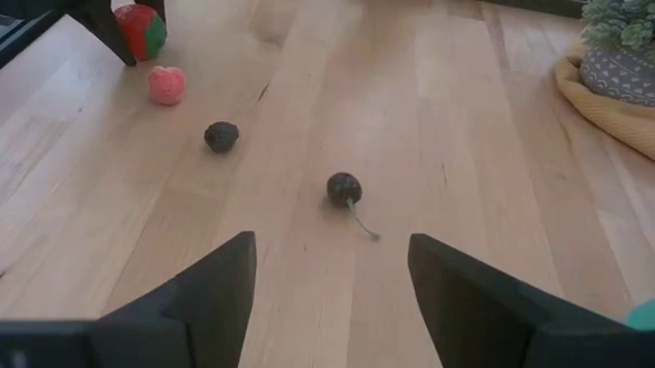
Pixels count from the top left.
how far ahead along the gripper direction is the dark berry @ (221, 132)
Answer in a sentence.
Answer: Moving straight along its axis, the tool tip reaches the level of the dark berry @ (221, 132) after 6.9 inches.
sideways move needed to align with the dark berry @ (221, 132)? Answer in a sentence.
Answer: Centering the tool tip on the dark berry @ (221, 132) calls for a sideways translation of 2.7 inches left.
